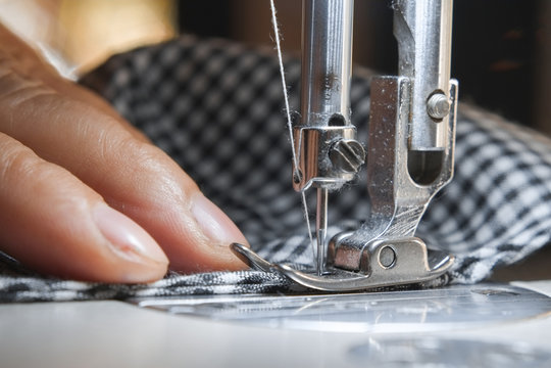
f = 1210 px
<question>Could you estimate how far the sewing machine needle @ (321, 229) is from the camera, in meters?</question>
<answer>about 0.188 metres</answer>
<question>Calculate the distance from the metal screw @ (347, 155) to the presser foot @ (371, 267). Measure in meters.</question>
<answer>about 0.018 metres</answer>
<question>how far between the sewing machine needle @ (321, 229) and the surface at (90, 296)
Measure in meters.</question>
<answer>about 0.037 metres</answer>
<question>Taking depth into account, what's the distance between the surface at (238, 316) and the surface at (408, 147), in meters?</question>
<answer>about 0.040 metres</answer>
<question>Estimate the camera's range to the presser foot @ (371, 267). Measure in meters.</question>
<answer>about 0.186 metres</answer>
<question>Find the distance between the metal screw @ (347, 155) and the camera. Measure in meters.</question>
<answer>about 0.183 metres</answer>
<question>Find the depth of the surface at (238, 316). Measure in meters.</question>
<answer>about 0.170 metres</answer>
